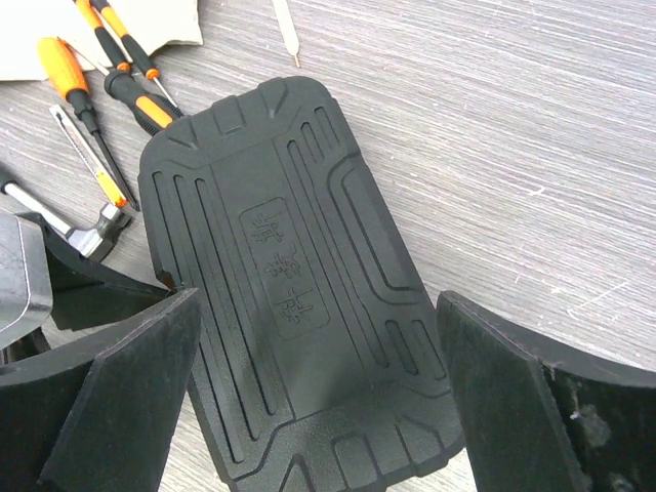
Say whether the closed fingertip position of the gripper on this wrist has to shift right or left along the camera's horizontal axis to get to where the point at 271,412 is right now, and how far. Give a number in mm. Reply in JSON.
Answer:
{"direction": "left", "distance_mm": 22}

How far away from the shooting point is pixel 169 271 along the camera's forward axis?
0.698ft

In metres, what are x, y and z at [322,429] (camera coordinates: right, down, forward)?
(0.000, 0.082, 0.183)

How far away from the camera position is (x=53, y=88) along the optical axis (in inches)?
14.35

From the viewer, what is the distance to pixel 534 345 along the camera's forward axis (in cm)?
9.1

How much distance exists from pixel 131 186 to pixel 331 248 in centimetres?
20.5

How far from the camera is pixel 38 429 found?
0.216 feet

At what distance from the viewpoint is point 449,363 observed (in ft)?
0.443

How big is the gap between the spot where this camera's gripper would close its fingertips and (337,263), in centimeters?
6.0

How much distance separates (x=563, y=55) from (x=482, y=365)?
1.038 ft

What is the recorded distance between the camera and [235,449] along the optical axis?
18.4 cm

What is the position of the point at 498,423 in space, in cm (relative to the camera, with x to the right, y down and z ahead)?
(4.3, 4.2, 9.8)

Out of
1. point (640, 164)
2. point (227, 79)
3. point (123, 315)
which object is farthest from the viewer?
point (227, 79)

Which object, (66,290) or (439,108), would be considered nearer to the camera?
(66,290)

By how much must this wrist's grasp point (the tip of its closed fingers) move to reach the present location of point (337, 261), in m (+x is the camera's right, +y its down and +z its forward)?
(0.010, -0.012, 0.058)

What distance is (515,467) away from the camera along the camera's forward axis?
90 millimetres

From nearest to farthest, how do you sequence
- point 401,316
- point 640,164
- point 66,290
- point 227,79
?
1. point 401,316
2. point 66,290
3. point 640,164
4. point 227,79

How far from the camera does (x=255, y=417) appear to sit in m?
0.188

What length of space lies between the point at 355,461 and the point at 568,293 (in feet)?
0.609

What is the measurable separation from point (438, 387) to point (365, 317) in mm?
46

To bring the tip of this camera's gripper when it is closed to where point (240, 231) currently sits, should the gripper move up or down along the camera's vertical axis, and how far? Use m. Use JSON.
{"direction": "up", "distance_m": 0.028}

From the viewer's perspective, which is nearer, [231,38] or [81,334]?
[81,334]

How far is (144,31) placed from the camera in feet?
1.138

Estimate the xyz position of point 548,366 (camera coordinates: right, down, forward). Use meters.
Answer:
(0.044, 0.022, 0.077)

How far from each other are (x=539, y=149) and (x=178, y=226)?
10.23 inches

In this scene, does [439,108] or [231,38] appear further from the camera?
[231,38]

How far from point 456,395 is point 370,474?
2.97 inches
